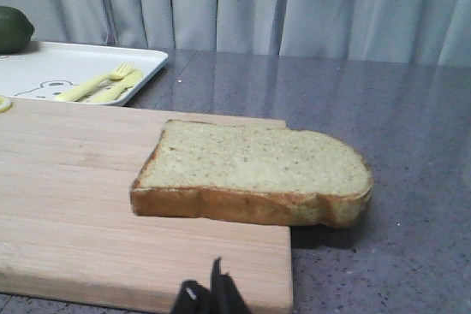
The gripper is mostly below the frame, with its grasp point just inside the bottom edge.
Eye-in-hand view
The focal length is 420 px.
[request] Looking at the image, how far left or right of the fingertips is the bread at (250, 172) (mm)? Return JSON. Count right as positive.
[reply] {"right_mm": 27}
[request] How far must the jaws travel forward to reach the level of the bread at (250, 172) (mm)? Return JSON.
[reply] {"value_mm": 151}
